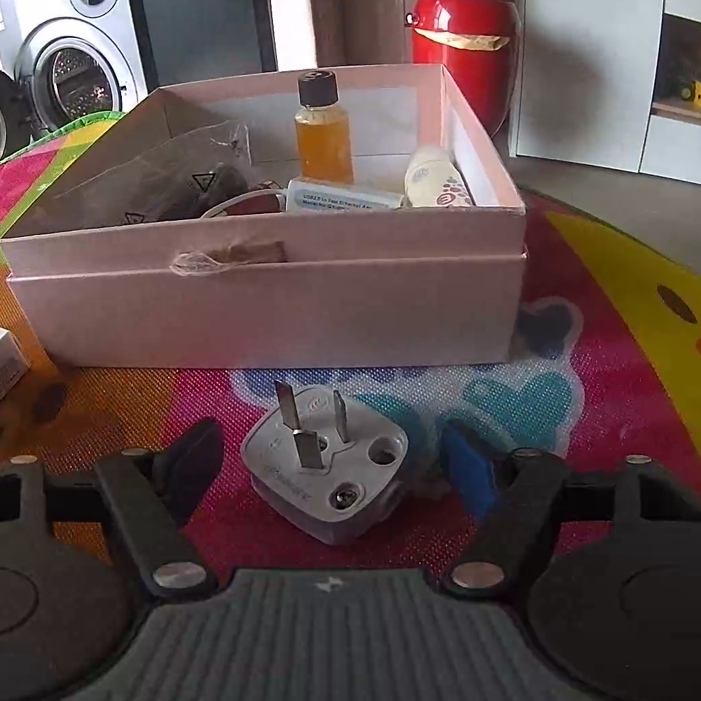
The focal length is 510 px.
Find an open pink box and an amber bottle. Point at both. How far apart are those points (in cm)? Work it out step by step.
Open pink box: at (256, 298), depth ≈ 17.3 cm
Amber bottle: at (324, 135), depth ≈ 25.7 cm
Difference across the image ≈ 9.1 cm
Depth difference = 25.7 − 17.3 = 8.4 cm
Distance = √(difference across the image² + depth difference²) = √(9.1² + 8.4²) = 12.4 cm
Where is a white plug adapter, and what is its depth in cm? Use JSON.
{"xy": [327, 471], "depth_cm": 12.2}
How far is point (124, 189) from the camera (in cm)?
23.3
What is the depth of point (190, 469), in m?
0.103
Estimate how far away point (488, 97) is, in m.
1.056
